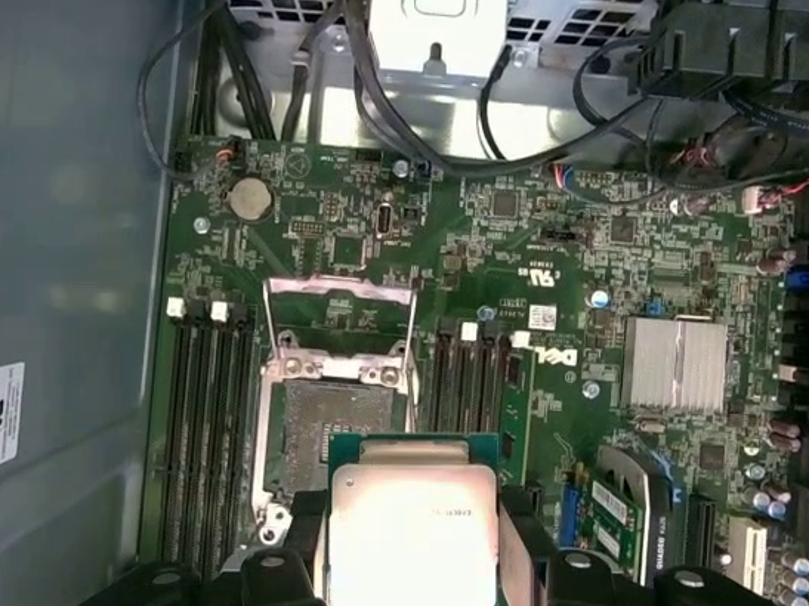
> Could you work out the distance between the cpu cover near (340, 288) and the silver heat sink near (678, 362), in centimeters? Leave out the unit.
16.2
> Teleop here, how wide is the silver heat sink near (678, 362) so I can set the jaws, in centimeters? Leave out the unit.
4.7
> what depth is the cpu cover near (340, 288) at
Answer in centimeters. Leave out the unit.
28.4
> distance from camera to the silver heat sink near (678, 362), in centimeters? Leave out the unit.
27.3
